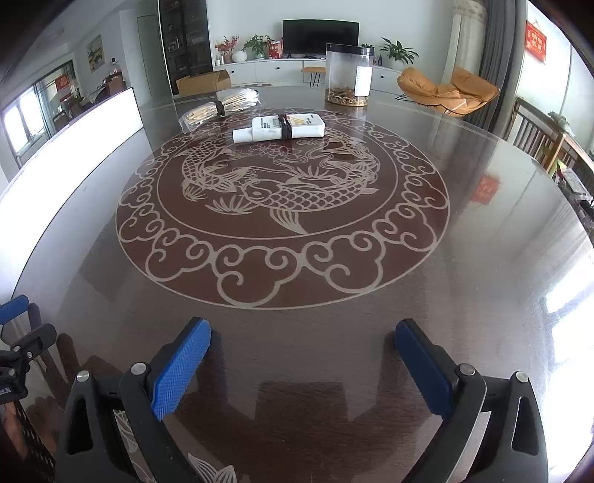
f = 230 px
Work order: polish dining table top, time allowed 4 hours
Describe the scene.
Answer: A gripper with blue-padded jaws reaches over a glossy dark table decorated with a large round pattern. A white tube, a bundle of thin sticks and a clear container sit toward the far side. Behind them is a bright living area with a low white cabinet, plants and a tan chair.
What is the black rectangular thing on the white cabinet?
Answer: It is a flat-screen television.
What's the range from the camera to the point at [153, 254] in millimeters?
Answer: It's about 148mm away.
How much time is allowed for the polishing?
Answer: The work order allows 4 hours.
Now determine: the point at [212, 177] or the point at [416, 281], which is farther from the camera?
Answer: The more distant is the point at [212, 177].
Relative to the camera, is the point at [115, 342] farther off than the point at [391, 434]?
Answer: Yes
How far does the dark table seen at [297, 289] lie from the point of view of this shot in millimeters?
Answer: It's 132mm away.
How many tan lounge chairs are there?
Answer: Just one.
